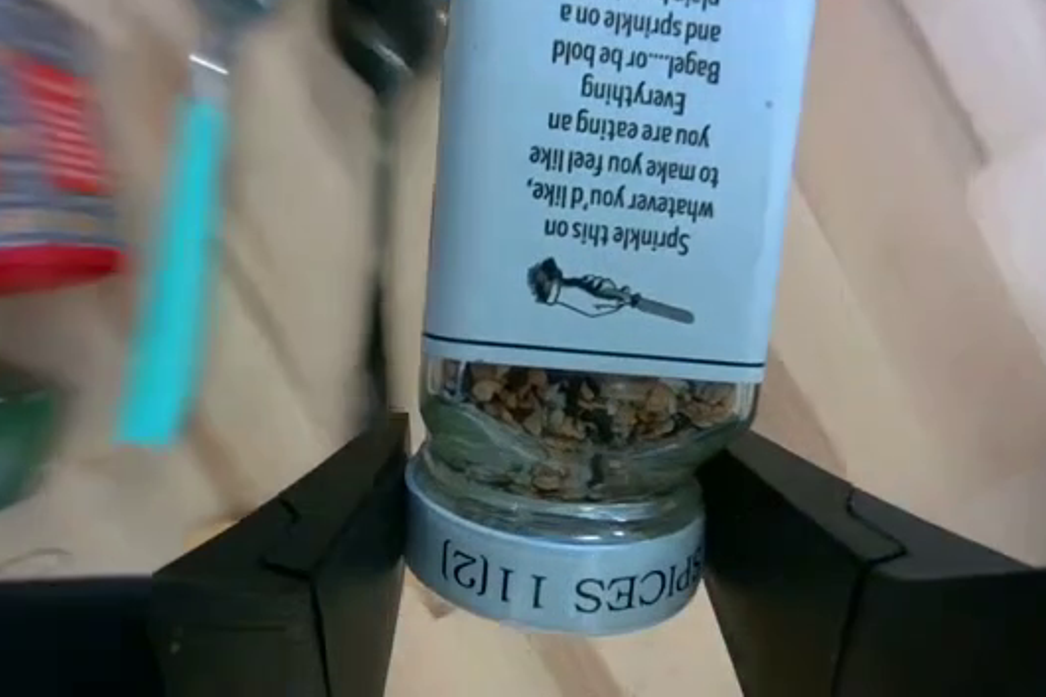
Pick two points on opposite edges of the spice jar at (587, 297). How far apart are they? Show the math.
True size ≈ 4.1 cm
Edge pixels: (430, 280), (769, 318)
Size in pixels = √((769 − 430)² + (318 − 280)²) = 341 px
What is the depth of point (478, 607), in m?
0.079
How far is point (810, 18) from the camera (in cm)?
7.4
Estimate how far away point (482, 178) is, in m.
0.071
